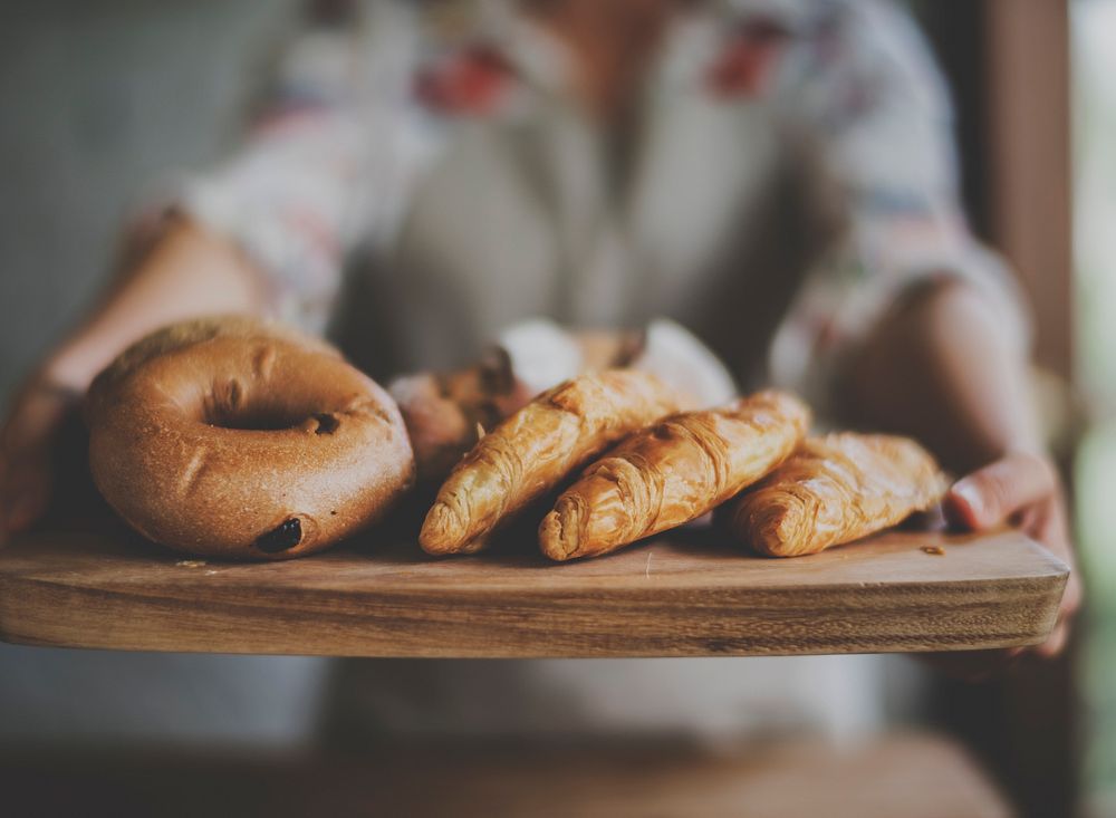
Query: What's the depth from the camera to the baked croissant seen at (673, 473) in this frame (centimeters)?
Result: 38.3
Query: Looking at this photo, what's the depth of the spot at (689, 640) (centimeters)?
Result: 36.5
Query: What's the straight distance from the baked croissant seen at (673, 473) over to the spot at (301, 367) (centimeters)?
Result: 13.5
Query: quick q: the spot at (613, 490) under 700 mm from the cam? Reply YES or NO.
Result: YES
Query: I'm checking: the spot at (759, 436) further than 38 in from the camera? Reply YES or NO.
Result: NO
